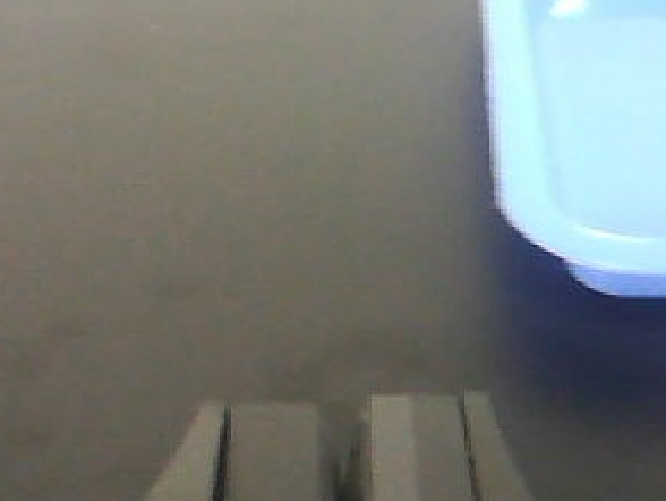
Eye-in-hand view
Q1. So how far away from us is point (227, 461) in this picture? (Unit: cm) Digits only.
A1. 10.5

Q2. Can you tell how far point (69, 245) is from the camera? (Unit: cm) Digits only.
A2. 36.5

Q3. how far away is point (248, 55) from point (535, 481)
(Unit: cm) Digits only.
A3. 23.8

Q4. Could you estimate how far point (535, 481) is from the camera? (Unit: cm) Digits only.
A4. 28.2

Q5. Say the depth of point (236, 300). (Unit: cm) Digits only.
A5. 34.0

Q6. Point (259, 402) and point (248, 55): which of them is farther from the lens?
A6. point (248, 55)

